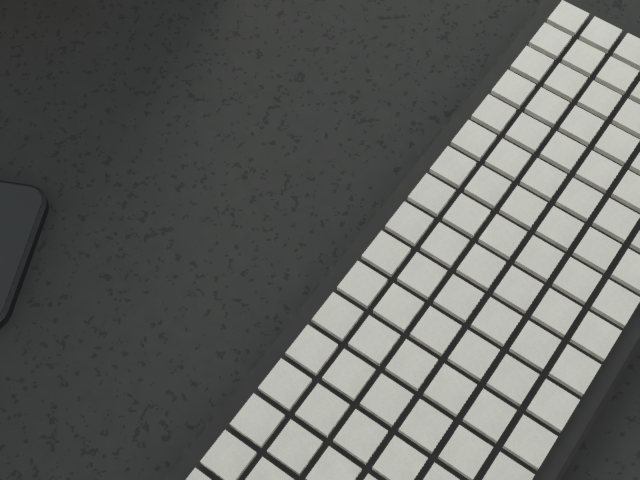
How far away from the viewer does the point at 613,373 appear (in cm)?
39.7

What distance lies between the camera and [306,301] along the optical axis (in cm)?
41.2

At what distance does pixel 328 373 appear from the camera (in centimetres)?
39.2

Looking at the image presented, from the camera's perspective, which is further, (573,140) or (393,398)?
(573,140)

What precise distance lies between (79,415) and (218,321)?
0.235 ft

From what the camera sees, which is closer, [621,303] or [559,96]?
[621,303]

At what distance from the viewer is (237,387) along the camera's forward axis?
0.39 m

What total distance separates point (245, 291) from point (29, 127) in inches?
5.66

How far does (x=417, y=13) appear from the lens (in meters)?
0.51

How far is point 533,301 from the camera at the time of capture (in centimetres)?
41.3

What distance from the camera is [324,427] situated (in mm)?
381

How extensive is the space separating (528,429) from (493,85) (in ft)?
0.58

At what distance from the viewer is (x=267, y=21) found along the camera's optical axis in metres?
0.51

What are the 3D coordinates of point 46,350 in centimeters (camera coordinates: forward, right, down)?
(41.4, -12.0, 4.9)

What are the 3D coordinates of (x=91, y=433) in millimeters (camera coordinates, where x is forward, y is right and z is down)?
(397, -96, 81)

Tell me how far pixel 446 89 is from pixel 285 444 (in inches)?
8.21

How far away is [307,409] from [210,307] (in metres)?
0.07

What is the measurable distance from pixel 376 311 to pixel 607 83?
0.566 ft

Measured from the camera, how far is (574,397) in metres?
0.39

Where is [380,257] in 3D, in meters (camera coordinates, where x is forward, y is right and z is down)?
(0.419, 0.027, 0.008)
